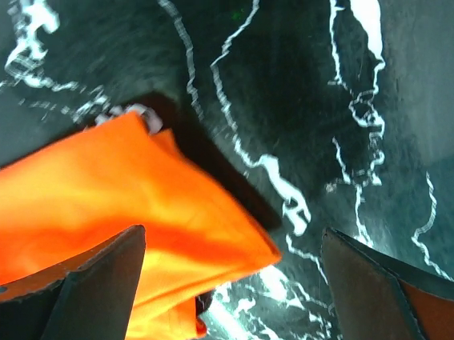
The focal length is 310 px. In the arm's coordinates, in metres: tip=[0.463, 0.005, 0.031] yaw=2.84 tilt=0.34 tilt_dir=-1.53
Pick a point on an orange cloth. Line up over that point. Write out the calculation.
Orange cloth: pixel (113, 178)
Spot straight below the gripper: (232, 226)
Error right in the image ≈ -0.056 m
Error up in the image ≈ 0.025 m
Image right, in the arm's axes = (cos(yaw), sin(yaw)) = (cos(2.84), sin(2.84)) = (-0.955, 0.297)
Image up, in the arm's axes = (-sin(yaw), cos(yaw)) = (-0.297, -0.955)
Move = error right × image right + error up × image up = -0.056 × (-0.955, 0.297) + 0.025 × (-0.297, -0.955) = (0.046, -0.041) m
Goal = tip + move = (0.463, 0.005) + (0.046, -0.041) = (0.509, -0.036) m
Distance to move = √(0.046² + (-0.041)²) = 0.062 m
Lined up before the move (within 0.02 m)? 0.062 ≥ 0.02, so no
